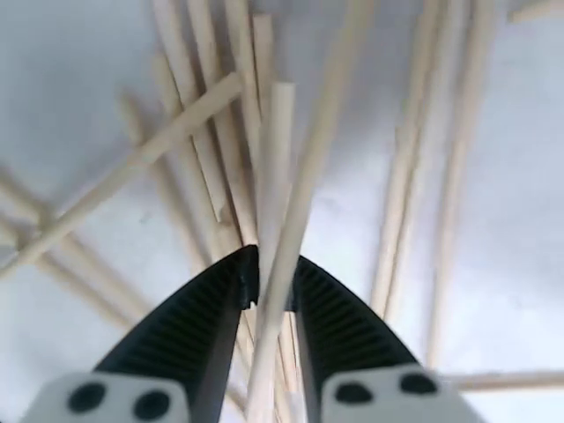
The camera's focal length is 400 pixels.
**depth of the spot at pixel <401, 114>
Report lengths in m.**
0.125 m

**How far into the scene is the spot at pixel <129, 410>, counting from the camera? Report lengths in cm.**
7.0 cm

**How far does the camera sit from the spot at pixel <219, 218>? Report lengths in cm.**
14.8 cm

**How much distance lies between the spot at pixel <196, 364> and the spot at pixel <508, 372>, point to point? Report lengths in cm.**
16.3 cm

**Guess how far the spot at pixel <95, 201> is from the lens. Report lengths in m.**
0.147 m

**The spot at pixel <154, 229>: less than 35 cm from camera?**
Yes

